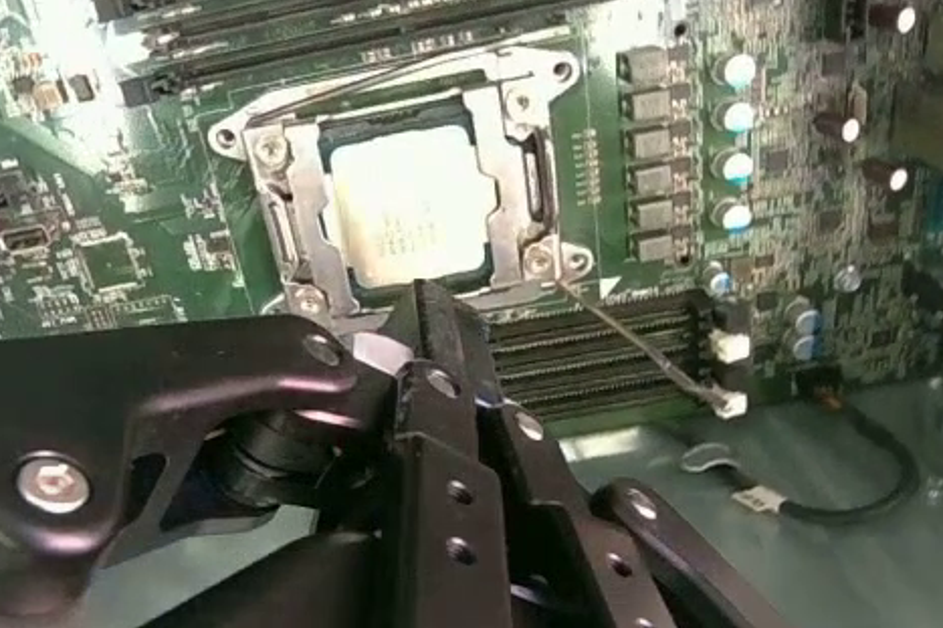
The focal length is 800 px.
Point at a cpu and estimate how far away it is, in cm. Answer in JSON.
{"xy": [410, 213], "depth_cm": 23.0}
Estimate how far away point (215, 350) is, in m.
0.100
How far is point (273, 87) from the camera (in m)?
0.220
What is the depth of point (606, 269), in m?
0.247
